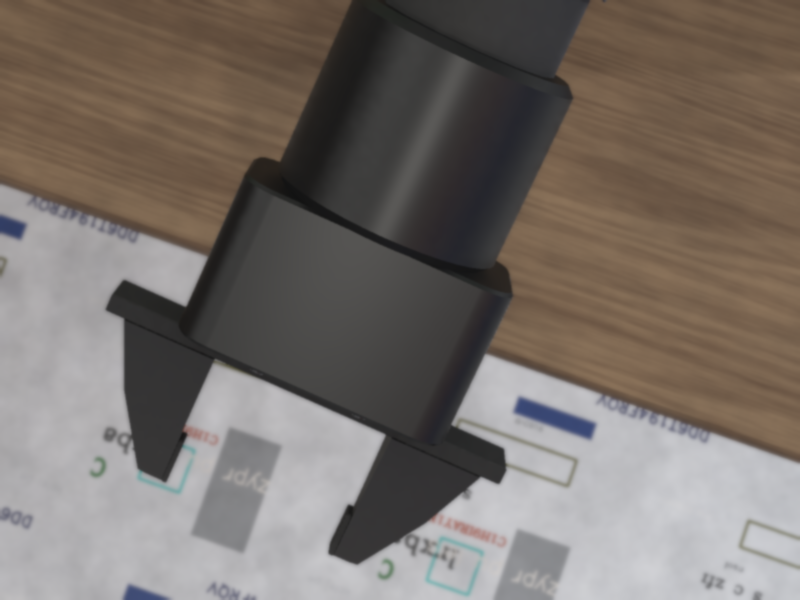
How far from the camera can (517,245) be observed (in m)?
1.006

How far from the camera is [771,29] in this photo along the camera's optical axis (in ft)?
3.347

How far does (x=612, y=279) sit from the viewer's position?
3.294ft

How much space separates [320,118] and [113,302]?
87mm

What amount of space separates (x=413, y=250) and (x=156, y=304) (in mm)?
90

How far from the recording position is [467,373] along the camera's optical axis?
582 mm

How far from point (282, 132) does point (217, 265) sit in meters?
0.443

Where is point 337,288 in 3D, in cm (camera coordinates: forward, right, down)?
(57.4, -1.9, -0.3)

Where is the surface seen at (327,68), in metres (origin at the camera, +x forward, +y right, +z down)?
(0.575, -0.022, -0.069)

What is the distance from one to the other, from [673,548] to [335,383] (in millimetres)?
1241

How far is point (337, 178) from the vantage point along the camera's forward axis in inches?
22.12

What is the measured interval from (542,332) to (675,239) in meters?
0.085

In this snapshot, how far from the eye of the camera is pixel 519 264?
100.5cm

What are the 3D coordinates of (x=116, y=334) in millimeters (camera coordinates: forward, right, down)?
(1797, -263, 32)

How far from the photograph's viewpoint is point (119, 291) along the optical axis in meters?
0.597

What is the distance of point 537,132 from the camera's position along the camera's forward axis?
1.860 ft

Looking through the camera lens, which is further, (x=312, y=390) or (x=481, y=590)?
(x=481, y=590)

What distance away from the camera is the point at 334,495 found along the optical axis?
1.780 metres

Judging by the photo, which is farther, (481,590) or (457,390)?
(481,590)

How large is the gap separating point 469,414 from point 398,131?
49.05 inches

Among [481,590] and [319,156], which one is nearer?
[319,156]
